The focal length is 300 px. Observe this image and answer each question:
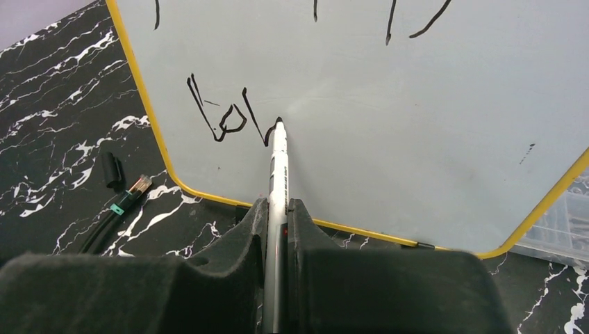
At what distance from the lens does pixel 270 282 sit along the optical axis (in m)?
0.103

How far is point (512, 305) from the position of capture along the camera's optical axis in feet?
0.778

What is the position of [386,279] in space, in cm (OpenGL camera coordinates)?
(1.0, -1.2, -3.2)

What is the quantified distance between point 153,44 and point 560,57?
0.697 ft

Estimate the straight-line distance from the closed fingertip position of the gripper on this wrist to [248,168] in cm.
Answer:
9.2

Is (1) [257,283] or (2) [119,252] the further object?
(2) [119,252]

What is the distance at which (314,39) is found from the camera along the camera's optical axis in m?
0.155

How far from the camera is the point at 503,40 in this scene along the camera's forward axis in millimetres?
133

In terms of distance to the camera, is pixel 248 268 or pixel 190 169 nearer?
pixel 248 268

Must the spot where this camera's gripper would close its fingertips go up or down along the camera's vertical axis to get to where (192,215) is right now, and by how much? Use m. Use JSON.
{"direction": "down", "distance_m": 0.026}

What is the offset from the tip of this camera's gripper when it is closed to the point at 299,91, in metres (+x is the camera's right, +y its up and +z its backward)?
(0.010, 0.064, -0.030)

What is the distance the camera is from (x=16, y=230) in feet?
0.965

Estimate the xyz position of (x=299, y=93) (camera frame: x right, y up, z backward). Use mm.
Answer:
(3, 46, -180)

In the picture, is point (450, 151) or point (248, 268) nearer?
point (248, 268)

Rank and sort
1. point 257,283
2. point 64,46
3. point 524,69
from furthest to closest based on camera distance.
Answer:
point 64,46 → point 524,69 → point 257,283

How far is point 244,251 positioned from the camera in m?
0.082

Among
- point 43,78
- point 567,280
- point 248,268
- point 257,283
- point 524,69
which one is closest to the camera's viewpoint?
point 248,268

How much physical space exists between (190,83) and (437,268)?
19.6cm

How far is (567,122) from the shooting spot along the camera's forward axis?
0.149 m

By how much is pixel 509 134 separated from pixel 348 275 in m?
0.172

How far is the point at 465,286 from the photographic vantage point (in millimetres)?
32

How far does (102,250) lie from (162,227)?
5.8 cm

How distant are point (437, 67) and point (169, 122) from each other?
18.3cm

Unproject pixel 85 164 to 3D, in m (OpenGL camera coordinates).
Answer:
(-0.228, 0.006, -0.324)

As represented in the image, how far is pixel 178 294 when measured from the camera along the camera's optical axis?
40 mm

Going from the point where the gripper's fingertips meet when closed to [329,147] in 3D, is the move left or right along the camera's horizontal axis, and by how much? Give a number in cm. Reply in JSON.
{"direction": "right", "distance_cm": 3.1}

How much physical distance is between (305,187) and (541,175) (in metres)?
0.147
